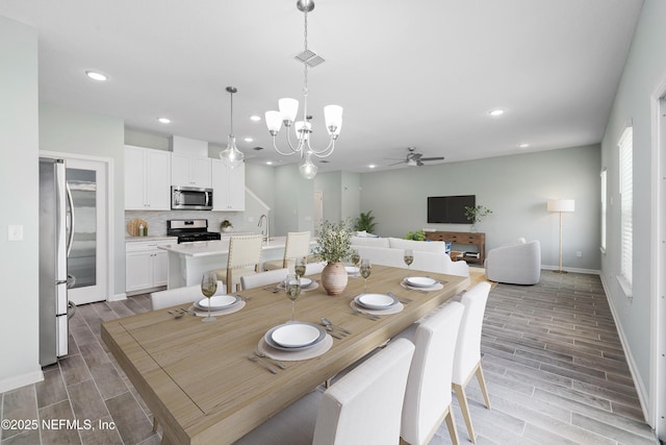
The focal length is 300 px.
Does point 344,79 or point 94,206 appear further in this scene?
point 94,206

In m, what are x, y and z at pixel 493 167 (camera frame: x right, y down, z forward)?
(3.91, -1.34, 7.25)

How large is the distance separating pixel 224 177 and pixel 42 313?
12.4ft

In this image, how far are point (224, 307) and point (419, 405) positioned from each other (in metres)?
1.02

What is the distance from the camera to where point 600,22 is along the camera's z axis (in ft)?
7.17

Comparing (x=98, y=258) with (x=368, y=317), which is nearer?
(x=368, y=317)

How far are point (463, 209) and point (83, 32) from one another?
7.61m

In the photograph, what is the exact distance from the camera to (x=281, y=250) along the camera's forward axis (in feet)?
15.1

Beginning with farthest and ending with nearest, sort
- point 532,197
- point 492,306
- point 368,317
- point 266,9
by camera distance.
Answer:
point 532,197
point 492,306
point 266,9
point 368,317

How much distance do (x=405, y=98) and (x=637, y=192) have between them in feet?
7.64

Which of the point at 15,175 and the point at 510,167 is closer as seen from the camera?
the point at 15,175

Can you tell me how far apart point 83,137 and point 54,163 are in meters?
1.91

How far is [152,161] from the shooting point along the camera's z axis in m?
4.86

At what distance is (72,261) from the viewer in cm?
391

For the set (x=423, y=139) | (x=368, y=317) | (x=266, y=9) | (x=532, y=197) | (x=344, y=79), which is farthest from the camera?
(x=532, y=197)

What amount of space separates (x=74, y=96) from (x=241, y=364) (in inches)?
163

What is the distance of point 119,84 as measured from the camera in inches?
125

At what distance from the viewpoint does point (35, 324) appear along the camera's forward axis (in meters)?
2.27

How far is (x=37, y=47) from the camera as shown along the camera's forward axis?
2.46m

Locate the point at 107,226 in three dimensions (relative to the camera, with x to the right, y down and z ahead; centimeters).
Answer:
(-314, 6, 416)

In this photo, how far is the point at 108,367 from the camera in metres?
2.42

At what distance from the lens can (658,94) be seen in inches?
66.8

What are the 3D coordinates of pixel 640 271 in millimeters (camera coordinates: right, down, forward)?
(2155, 343, 2090)
